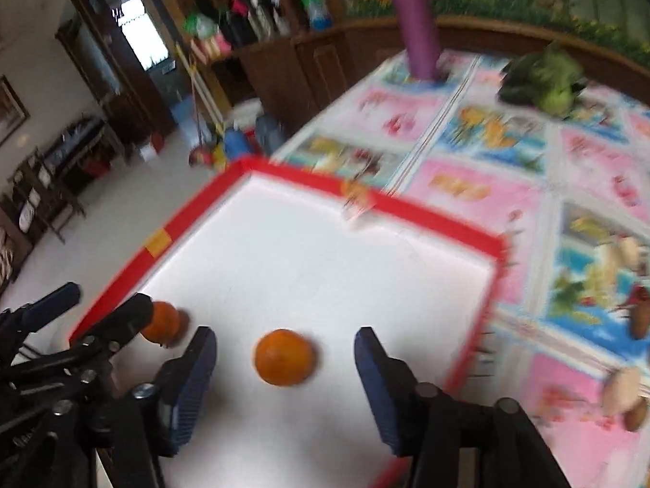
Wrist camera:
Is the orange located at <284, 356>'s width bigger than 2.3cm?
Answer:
yes
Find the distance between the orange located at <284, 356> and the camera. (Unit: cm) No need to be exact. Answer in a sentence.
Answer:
The orange located at <284, 356> sits 15cm from the camera.
